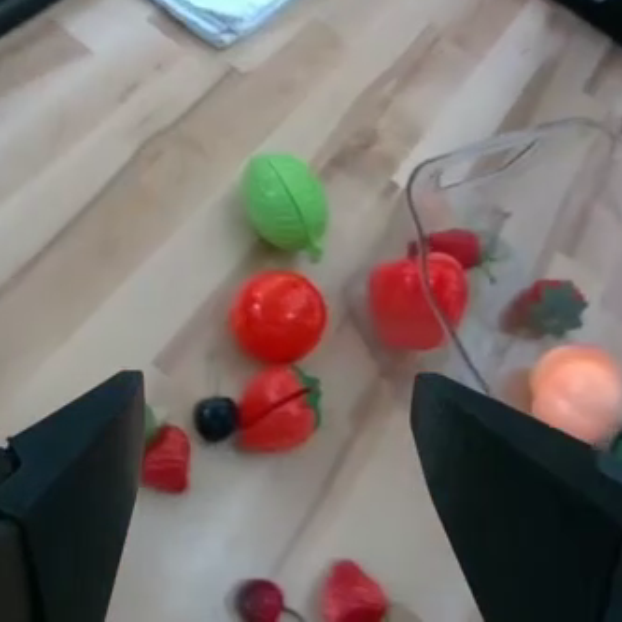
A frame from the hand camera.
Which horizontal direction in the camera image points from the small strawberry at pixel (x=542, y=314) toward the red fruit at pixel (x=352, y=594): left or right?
left
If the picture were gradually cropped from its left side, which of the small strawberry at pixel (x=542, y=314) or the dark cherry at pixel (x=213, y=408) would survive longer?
the small strawberry
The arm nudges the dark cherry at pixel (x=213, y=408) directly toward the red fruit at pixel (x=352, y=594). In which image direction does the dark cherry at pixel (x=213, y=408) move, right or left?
right
